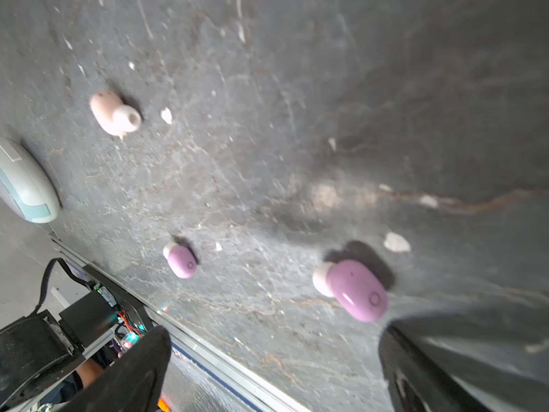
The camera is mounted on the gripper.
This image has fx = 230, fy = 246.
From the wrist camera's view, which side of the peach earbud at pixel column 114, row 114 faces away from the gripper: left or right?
left
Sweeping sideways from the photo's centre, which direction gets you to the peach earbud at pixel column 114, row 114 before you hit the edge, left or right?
left
